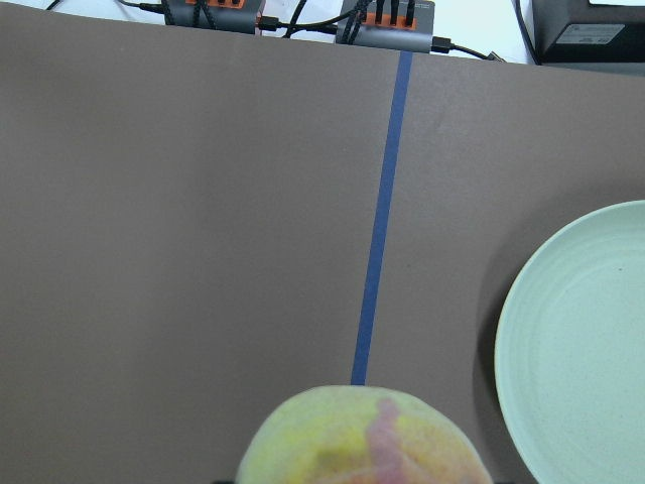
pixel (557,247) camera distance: 32.6 cm
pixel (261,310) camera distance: 34.6 cm
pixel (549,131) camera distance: 36.0 cm
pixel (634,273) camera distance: 33.5 cm
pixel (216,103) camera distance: 37.3 cm
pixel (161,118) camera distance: 37.3 cm
